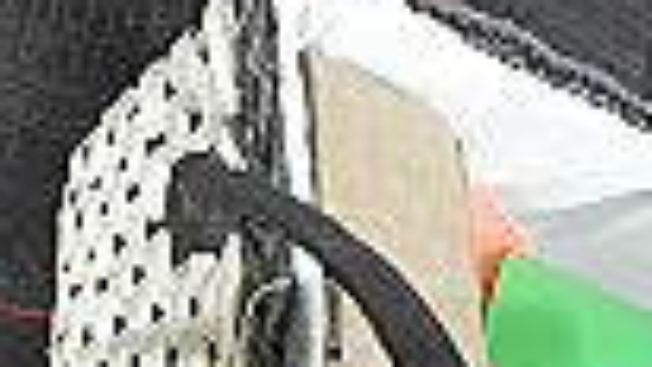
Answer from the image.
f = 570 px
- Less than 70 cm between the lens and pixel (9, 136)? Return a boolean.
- True
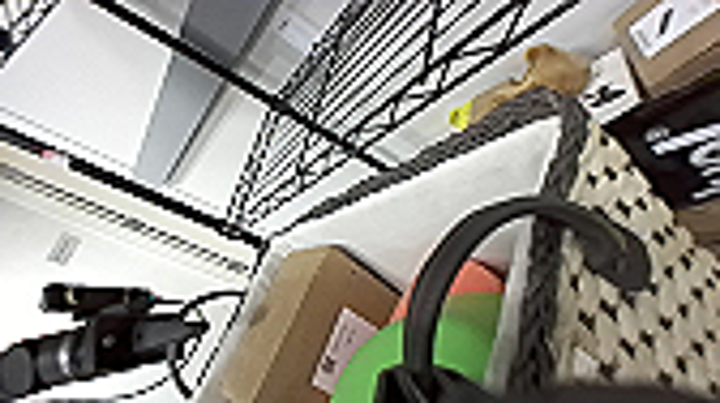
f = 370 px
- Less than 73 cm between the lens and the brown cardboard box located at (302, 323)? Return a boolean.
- True
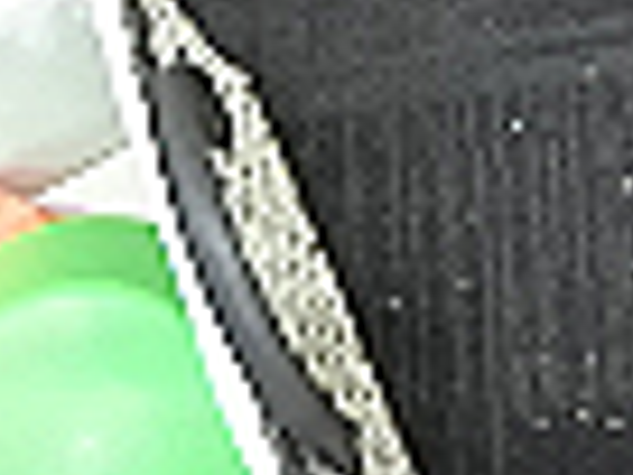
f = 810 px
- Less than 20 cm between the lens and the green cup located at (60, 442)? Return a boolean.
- False
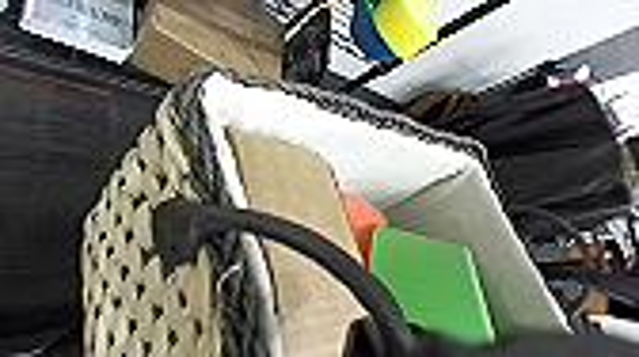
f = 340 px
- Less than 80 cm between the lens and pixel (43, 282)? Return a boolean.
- True
